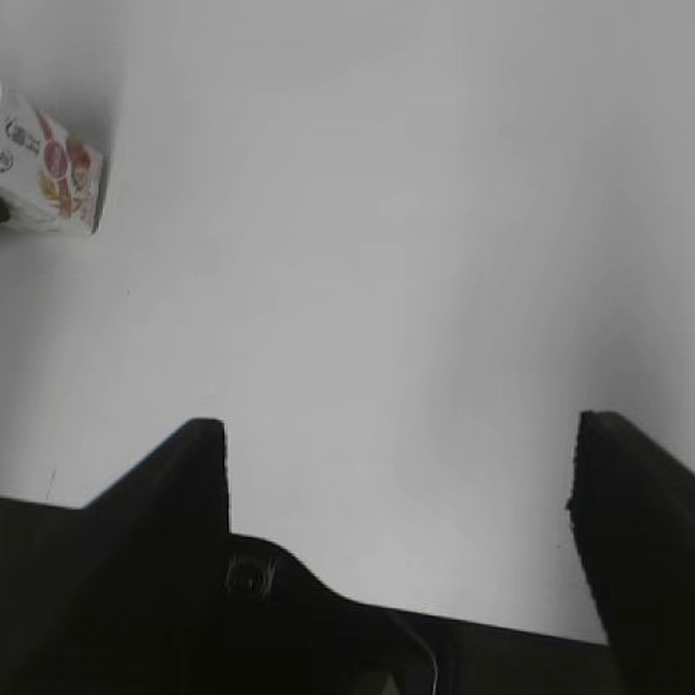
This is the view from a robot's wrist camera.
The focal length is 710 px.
[request] Find the left/right offset of the bottle at x=5, y=148 relative to the tips of the gripper.
[A] left: 18.9 centimeters [B] right: 18.9 centimeters
[reply] [A] left: 18.9 centimeters
[request] Measured only along the gripper's pointing direction, how far away from the fingertips is the bottle at x=5, y=148?
[A] 13.1 centimeters [B] 25.9 centimeters
[reply] [B] 25.9 centimeters
